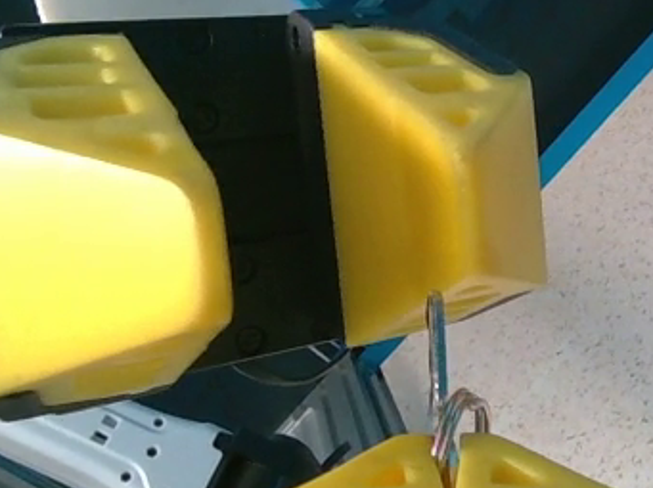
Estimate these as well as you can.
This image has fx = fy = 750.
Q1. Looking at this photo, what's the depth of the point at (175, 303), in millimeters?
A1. about 76 mm

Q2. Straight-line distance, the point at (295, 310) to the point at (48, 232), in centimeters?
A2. about 8.1 cm

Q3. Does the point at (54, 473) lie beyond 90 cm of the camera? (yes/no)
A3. no

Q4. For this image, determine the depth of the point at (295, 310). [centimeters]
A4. about 15.8 cm

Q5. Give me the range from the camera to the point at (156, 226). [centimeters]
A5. about 7.5 cm

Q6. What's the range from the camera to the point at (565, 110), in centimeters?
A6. about 77.3 cm

